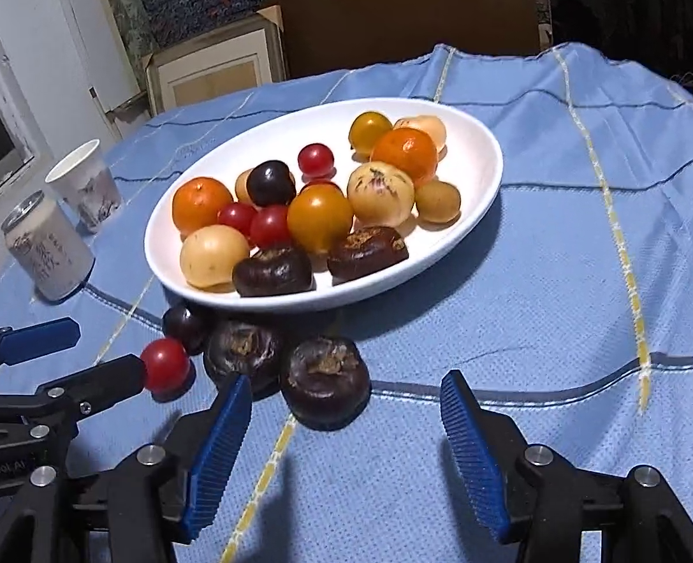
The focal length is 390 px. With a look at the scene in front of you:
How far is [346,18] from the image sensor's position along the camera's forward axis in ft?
3.453

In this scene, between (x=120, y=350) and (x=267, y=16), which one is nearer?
(x=120, y=350)

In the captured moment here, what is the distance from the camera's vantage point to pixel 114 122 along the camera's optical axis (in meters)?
1.294

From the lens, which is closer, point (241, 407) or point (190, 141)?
point (241, 407)

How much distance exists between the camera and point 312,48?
1.143m

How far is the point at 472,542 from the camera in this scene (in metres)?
0.116

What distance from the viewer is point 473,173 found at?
0.805 ft

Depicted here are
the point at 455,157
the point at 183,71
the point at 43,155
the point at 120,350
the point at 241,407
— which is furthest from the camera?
the point at 183,71

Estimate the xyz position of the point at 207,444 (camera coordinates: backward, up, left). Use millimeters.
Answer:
(-81, -38, 32)

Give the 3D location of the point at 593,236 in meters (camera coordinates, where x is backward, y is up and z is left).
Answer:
(-0.206, 0.028, -0.152)

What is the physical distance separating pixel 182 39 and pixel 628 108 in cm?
160.7

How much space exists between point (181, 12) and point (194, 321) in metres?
1.624

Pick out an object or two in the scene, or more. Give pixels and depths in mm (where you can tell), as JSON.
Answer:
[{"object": "drink can", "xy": [47, 251], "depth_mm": 263}, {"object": "white plate", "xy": [479, 176]}, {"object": "paper cup", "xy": [85, 185], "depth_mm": 326}, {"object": "red tomato", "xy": [165, 363], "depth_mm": 184}, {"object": "dark plum", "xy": [184, 328], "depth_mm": 204}]

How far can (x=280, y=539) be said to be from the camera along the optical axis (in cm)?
13.4

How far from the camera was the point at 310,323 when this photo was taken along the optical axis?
0.693 feet

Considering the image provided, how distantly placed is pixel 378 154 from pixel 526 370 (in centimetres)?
16.4

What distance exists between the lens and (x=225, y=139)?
1.488ft

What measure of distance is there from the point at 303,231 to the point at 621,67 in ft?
1.675
